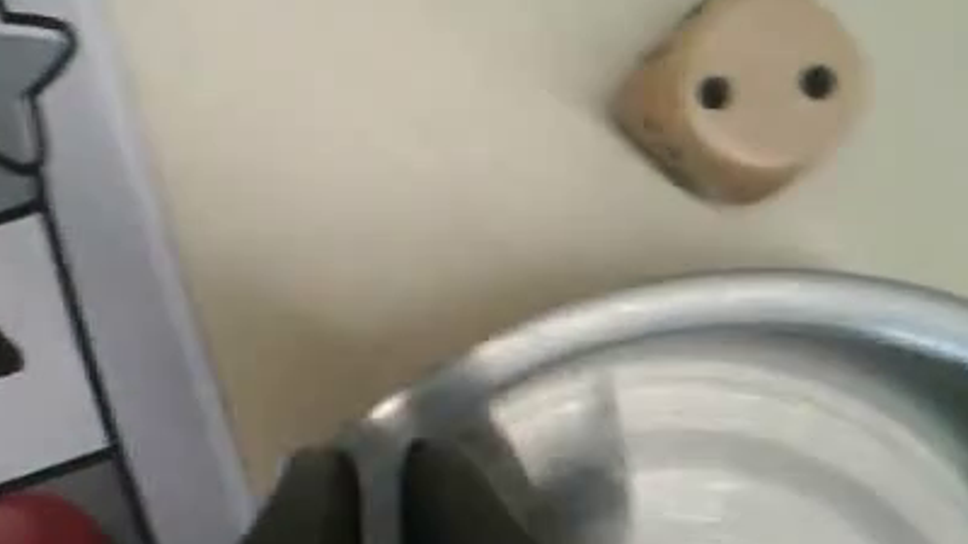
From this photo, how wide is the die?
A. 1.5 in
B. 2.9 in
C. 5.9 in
A. 1.5 in
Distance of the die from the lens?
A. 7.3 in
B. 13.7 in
A. 7.3 in
